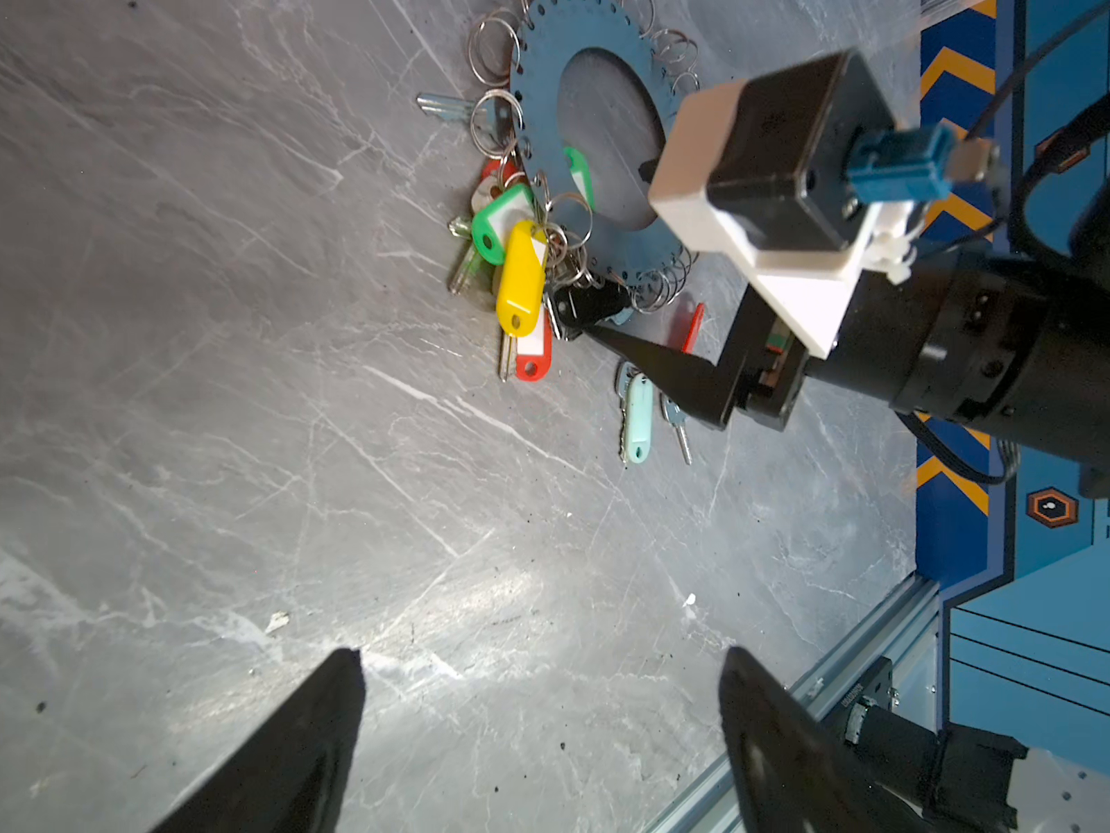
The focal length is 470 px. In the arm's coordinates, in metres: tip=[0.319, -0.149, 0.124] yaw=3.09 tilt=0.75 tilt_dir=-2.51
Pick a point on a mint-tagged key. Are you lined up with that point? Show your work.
Mint-tagged key: at (637, 418)
Where the gripper would land if it went straight down: (368, 541)
Gap right in the picture ~ 0.149 m
Gap up in the picture ~ 0.041 m
Picture right, in the arm's axes = (cos(yaw), sin(yaw)) = (cos(3.09), sin(3.09)) = (-0.999, 0.052)
Picture up, in the arm's axes = (-sin(yaw), cos(yaw)) = (-0.052, -0.999)
Move = gap right * picture right + gap up * picture up = 0.149 * (-0.999, 0.052) + 0.041 * (-0.052, -0.999) = (-0.151, -0.033) m
New position = tip + move = (0.319, -0.149) + (-0.151, -0.033) = (0.168, -0.182) m
Distance to move = sqrt((-0.151)**2 + (-0.033)**2) = 0.155 m
Lined up (within 0.02 m)? 0.155 >= 0.02, so no
